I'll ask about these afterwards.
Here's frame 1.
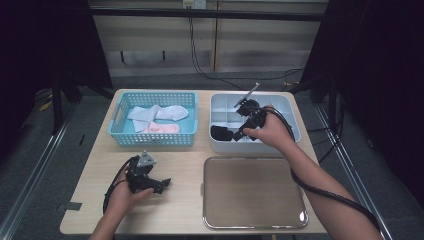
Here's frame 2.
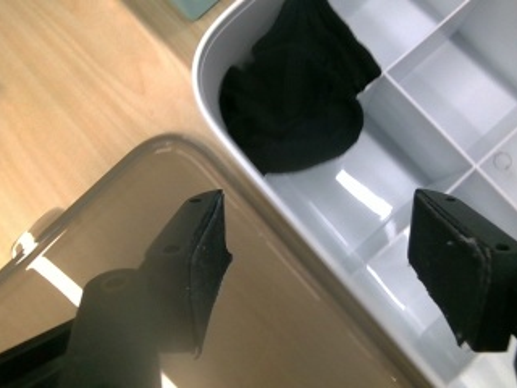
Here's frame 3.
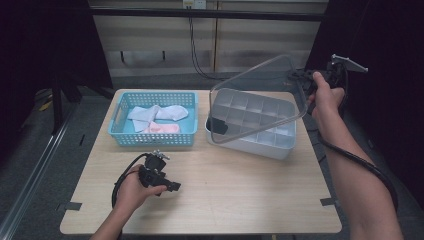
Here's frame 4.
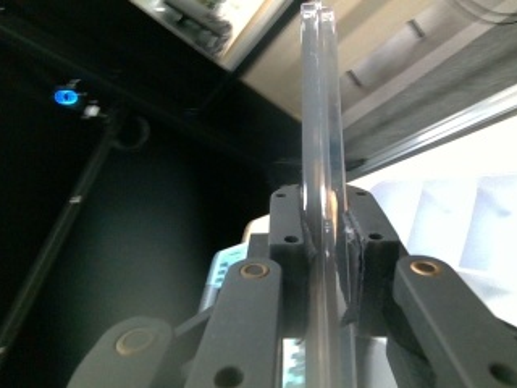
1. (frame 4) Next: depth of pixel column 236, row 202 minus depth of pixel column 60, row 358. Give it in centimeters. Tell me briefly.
Something like 52.5 centimetres.
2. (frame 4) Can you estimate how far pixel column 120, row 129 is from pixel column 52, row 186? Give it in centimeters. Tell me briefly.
The distance is about 36.3 centimetres.
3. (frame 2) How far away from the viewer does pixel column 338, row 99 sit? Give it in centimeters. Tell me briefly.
I'd estimate 17.5 centimetres.
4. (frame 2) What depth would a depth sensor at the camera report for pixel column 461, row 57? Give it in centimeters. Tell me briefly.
Roughly 21.0 centimetres.
